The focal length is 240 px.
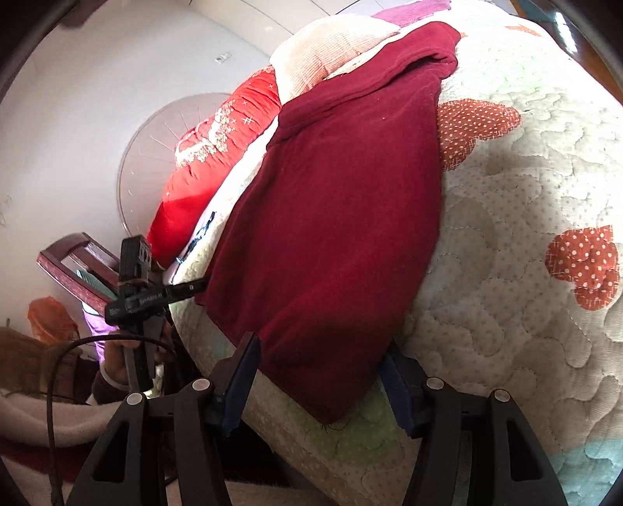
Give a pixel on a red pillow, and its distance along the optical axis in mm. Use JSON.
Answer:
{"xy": [194, 171], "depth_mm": 654}

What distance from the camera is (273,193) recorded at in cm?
28.3

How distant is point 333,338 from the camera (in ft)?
0.392

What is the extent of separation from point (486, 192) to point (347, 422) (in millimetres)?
139

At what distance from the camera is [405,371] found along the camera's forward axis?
0.081 metres

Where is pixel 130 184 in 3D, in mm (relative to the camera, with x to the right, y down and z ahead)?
(-1254, -636, 1210)

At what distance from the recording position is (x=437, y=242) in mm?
110

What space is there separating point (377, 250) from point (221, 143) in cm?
75.7

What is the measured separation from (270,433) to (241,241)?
20.3cm

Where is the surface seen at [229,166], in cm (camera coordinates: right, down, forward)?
(-27.8, -36.9, 71.1)

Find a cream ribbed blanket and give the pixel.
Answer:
[331, 43]

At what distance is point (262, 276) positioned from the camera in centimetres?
21.2

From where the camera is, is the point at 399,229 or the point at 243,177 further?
the point at 243,177

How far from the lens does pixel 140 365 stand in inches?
9.36

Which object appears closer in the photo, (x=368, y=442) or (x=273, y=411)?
(x=368, y=442)

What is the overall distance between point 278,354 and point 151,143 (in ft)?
6.098

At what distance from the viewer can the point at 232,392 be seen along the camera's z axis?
7.6cm

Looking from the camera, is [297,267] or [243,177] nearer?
[297,267]

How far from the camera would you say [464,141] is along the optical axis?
119 millimetres
